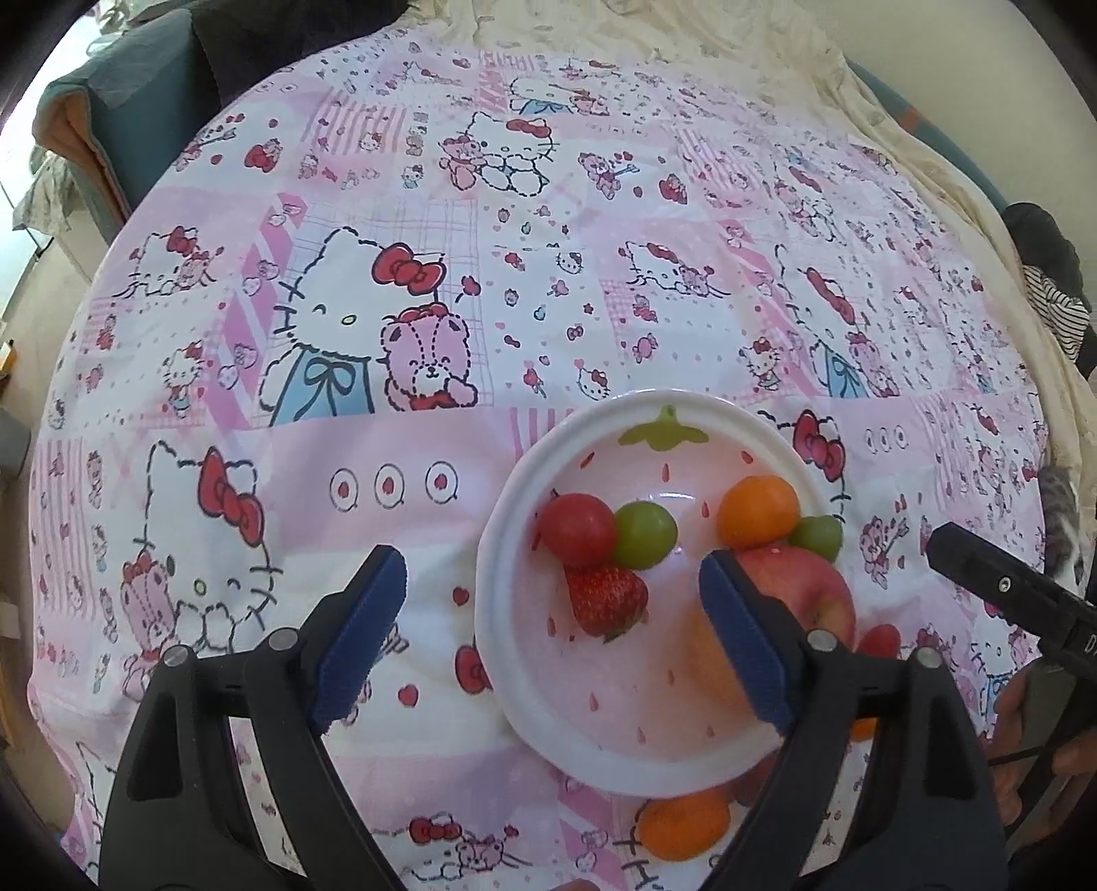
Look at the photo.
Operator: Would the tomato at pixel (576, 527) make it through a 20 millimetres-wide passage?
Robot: No.
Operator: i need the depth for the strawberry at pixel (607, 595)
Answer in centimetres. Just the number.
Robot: 16.2
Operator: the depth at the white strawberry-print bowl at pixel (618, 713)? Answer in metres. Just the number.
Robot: 0.165
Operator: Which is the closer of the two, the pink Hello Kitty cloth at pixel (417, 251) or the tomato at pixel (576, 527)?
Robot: tomato
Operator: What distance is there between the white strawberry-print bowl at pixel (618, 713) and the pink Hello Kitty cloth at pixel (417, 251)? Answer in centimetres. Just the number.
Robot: 26.7
